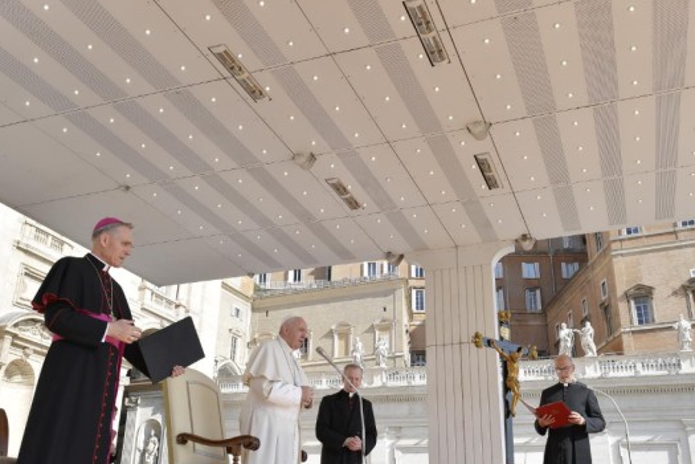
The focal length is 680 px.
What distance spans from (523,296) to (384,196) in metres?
37.2

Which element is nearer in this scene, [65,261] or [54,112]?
[65,261]

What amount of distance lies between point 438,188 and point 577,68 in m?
2.11

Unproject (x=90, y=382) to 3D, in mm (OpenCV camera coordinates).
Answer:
(-1325, 780, 3604)

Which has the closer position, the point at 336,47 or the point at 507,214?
the point at 336,47

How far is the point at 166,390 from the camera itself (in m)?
5.08

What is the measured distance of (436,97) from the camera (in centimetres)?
548

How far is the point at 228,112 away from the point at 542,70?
8.41 ft

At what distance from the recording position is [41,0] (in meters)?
4.74

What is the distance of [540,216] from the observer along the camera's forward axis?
24.3ft

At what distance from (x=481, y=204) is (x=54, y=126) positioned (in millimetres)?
4114

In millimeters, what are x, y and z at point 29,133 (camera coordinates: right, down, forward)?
(-2775, -859, 6223)

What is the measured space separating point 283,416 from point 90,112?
3.03 metres

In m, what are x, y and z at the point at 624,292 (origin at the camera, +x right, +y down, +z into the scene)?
(13.07, 2.84, 31.51)

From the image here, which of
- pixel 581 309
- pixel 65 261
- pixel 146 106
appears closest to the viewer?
pixel 65 261

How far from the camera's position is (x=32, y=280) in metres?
19.9

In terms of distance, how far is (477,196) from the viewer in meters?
7.02

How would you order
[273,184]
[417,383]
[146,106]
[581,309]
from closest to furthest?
[146,106] → [273,184] → [417,383] → [581,309]

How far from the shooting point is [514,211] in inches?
287

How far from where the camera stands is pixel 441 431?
7.58 meters

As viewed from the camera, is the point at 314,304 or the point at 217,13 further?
the point at 314,304

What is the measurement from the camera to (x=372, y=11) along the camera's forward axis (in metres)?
4.66

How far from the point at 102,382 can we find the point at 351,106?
3.02 metres
